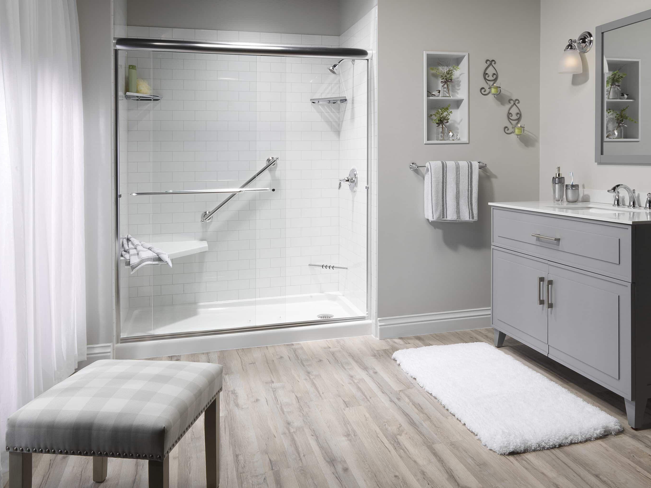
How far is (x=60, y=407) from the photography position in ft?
4.82

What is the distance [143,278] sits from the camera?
11.0ft

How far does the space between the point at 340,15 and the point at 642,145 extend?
2.56 meters

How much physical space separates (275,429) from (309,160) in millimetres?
2018

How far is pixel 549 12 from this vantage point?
3651 mm

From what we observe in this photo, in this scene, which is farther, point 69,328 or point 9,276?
point 69,328

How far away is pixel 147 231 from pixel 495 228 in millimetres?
2178

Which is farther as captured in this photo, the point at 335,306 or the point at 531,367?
the point at 335,306

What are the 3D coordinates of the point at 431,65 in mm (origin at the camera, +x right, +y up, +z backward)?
(746, 1252, -3705)

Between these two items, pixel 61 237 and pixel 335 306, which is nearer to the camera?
pixel 61 237

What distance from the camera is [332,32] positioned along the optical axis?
4421 millimetres

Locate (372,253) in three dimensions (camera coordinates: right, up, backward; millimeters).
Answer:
(326, -69, -3689)

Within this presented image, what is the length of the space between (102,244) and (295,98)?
158 centimetres

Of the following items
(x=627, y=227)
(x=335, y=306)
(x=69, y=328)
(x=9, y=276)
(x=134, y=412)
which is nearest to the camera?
(x=134, y=412)

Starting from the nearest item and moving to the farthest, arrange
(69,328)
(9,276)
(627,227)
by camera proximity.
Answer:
(9,276) < (627,227) < (69,328)

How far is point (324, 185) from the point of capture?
3860 mm

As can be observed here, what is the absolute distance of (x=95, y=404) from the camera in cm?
148

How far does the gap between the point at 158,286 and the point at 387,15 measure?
2.31 meters

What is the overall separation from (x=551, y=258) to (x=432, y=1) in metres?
1.94

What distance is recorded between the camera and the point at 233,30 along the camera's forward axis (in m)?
4.22

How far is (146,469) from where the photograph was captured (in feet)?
6.69

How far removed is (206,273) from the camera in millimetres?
3444

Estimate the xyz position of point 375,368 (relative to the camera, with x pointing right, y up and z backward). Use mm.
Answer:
(291, -730, -3084)
